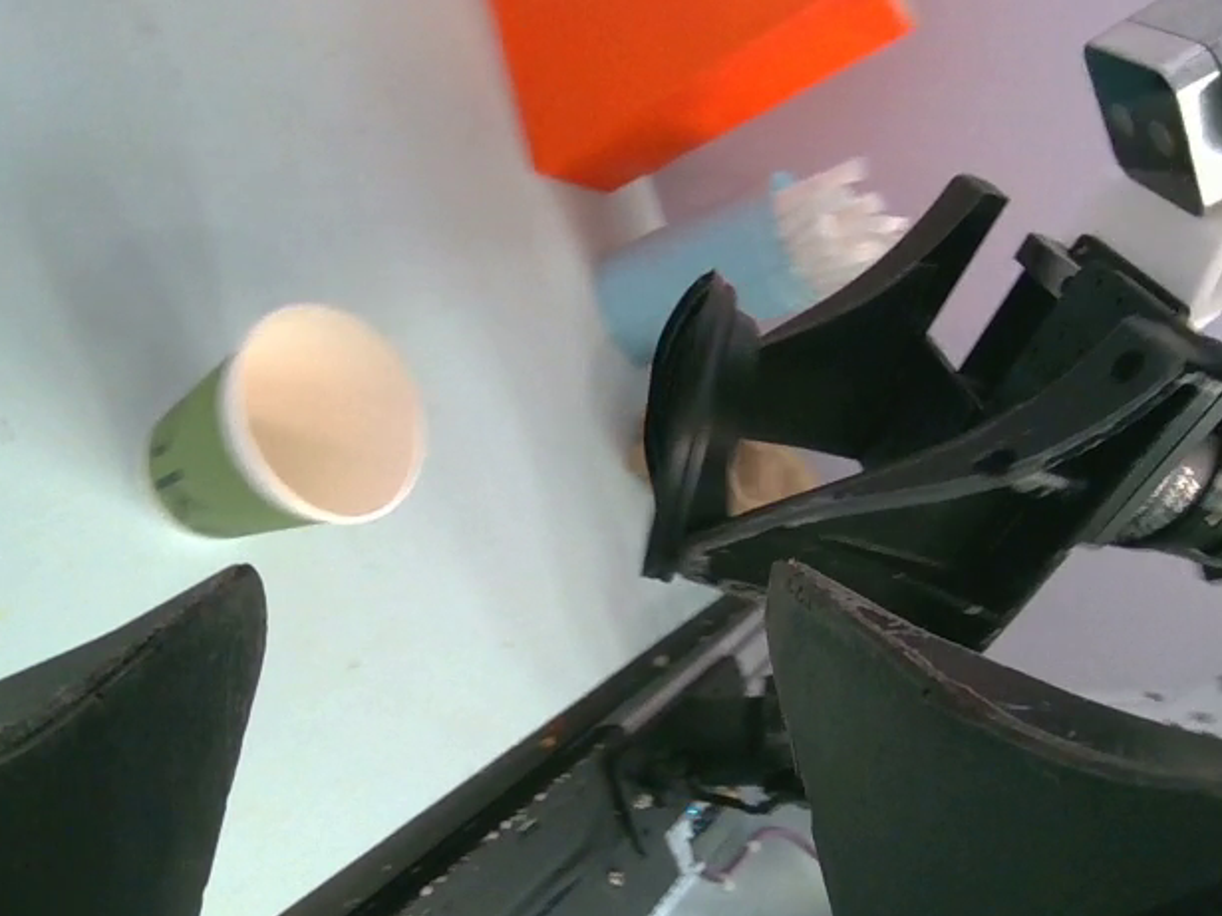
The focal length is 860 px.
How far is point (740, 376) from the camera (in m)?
0.226
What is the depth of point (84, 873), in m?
0.088
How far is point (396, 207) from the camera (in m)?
0.547
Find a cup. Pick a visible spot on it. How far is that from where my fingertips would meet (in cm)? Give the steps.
Where the fingertips would meet: pixel (514, 582), depth ≈ 14.9 cm
Cup: pixel (316, 471), depth ≈ 39.5 cm
Forward = object depth − fingertip depth = 39.5 − 14.9 = 24.6 cm
Right of the fingertips ≈ -9.4 cm
Down from the fingertips ≈ -2.2 cm
Distance = √(forward² + right² + down²) = √(24.6² + (-9.4)² + (-2.2)²) = 26.4 cm
